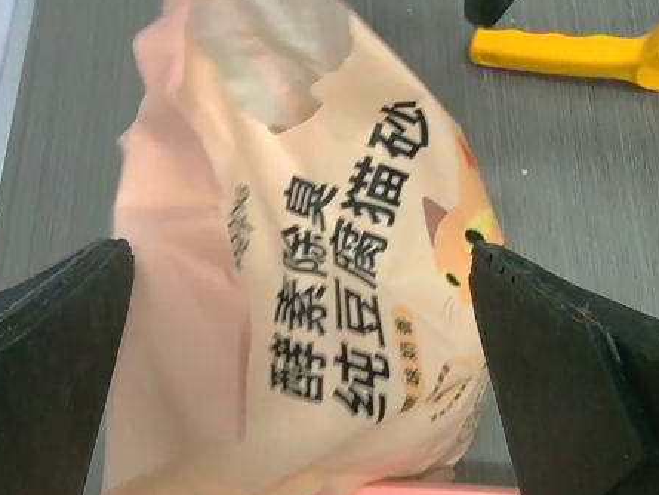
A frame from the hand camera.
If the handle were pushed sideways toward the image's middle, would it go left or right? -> left
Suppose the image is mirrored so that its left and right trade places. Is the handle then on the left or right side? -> left
